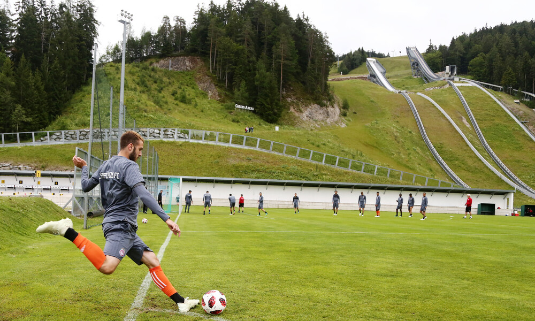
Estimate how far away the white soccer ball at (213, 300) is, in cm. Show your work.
Opposite edges: (201, 302), (226, 302)
Real size: about 30.8 cm
Apparent size = 226 - 201 = 25 px
Focal length: about 400 px
Distance = focal length * real size / apparent size = 400 * 30.8 / 25 = 492.8 cm
